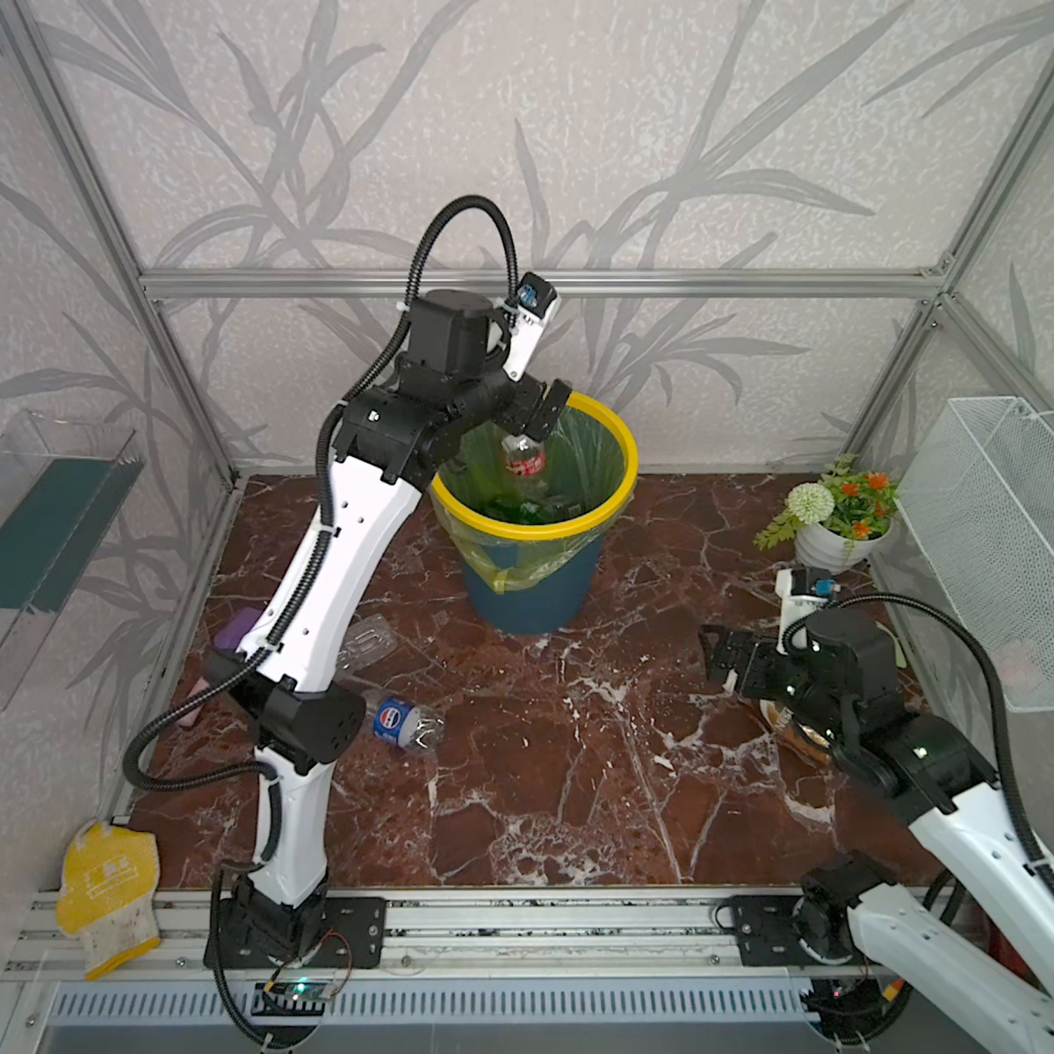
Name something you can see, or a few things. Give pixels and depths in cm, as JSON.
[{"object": "potted artificial flower plant", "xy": [832, 521], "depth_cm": 99.9}]
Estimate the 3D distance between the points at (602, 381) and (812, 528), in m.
0.425
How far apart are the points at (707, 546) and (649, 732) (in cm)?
36.8
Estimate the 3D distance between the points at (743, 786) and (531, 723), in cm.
29.5
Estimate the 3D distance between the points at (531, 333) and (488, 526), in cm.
23.9
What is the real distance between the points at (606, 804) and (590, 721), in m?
0.115
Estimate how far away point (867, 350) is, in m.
1.081
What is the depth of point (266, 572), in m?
1.093
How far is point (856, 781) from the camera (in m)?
0.538
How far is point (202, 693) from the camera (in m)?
0.459
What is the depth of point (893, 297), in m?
1.016
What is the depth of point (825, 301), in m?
1.026
